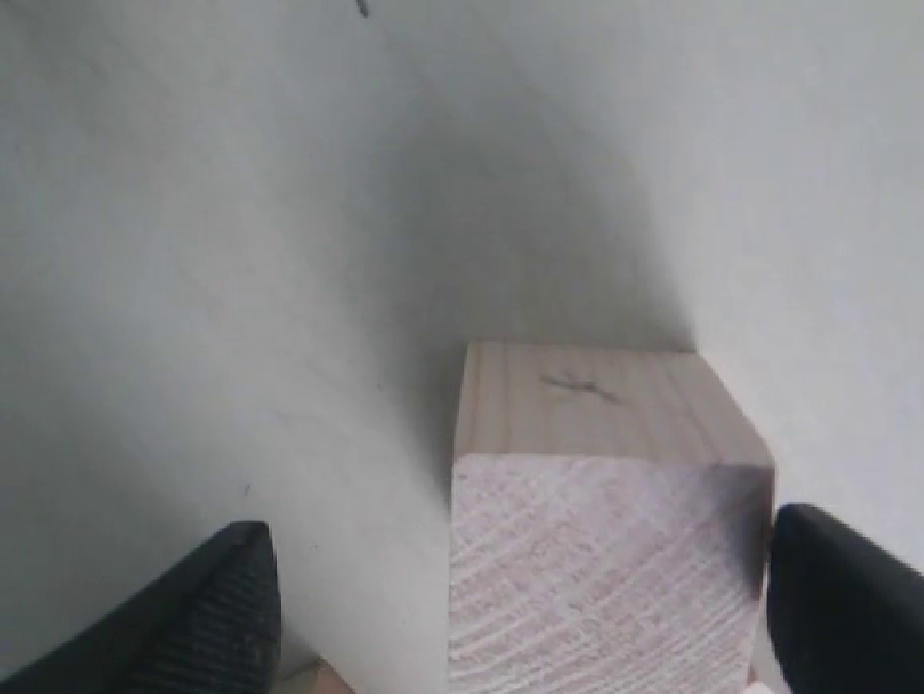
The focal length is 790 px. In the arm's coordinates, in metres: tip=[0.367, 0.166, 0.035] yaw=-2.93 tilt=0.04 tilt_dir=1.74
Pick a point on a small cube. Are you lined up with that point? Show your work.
Small cube: at (608, 542)
Spot straight below the gripper: (519, 566)
Offset right in the picture ≈ 0.013 m
Offset up in the picture ≈ 0.004 m
Picture right, in the arm's axes = (cos(yaw), sin(yaw)) = (cos(-2.93), sin(-2.93)) = (-0.978, -0.210)
Picture up, in the arm's axes = (-sin(yaw), cos(yaw)) = (0.210, -0.978)
Move = offset right × picture right + offset up × picture up = 0.013 × (-0.978, -0.210) + 0.004 × (0.210, -0.978) = (-0.012, -0.007) m
Target = tip + move = (0.367, 0.166) + (-0.012, -0.007) = (0.355, 0.159) m
Length of the move = √((-0.012)² + (-0.007)²) = 0.014 m
Lined up (within 0.02 m)? 0.014 < 0.02, so yes
